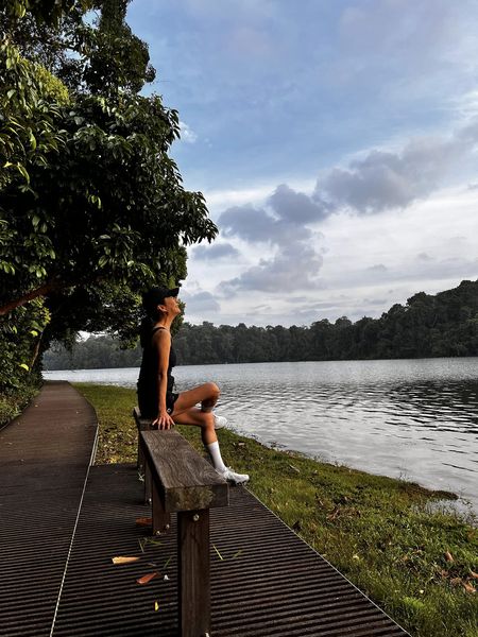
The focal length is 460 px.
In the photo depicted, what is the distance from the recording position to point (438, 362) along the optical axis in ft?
255

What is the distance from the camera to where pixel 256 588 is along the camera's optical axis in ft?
10.1

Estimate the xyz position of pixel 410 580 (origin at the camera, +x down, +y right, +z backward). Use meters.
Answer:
(2.06, 1.35, -3.63)

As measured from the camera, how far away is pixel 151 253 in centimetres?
852

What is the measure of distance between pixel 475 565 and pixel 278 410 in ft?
56.7

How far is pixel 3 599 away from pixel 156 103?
308 inches

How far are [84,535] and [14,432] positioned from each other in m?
7.10

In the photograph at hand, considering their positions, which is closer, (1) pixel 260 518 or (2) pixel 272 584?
(2) pixel 272 584

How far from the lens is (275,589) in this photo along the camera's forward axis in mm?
3070

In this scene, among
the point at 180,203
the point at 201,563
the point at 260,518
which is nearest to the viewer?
the point at 201,563

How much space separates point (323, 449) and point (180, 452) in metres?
9.90

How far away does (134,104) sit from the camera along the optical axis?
8062 mm

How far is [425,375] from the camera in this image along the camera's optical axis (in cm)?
4603

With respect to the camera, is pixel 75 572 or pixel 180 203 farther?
pixel 180 203

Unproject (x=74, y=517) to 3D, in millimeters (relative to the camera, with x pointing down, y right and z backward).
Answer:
(1940, -1599, -4488)

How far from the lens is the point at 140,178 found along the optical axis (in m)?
7.29

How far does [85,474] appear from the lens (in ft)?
20.3

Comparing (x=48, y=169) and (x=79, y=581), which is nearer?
(x=79, y=581)

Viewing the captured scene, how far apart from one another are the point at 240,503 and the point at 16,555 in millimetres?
2121

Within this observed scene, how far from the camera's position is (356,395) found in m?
28.4

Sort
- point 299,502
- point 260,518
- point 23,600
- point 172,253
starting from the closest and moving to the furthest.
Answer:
point 23,600 → point 260,518 → point 299,502 → point 172,253

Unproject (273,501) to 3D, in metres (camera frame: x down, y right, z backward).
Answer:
(2.34, 0.44, -5.88)

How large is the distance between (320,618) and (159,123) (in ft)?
24.7
